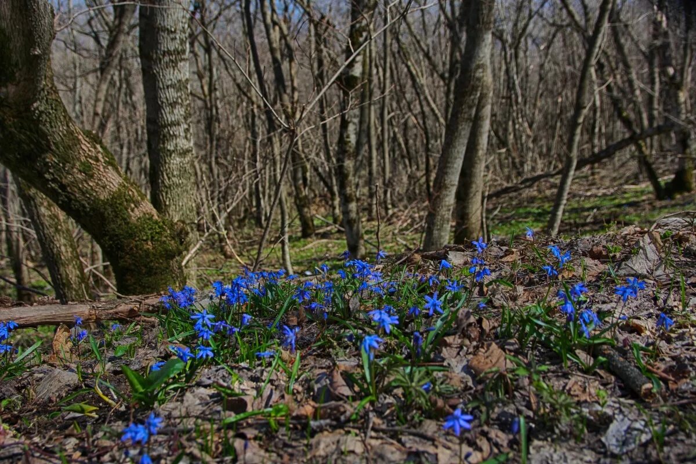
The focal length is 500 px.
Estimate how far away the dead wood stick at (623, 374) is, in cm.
216.8
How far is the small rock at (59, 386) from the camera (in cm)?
266.2
